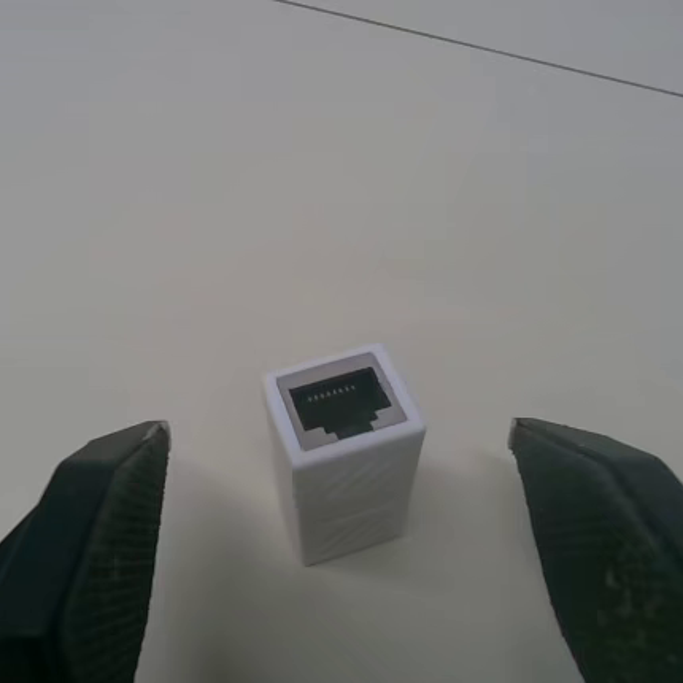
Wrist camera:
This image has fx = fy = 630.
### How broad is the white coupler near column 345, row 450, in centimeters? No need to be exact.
2 cm

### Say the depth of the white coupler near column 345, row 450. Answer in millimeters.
87 mm

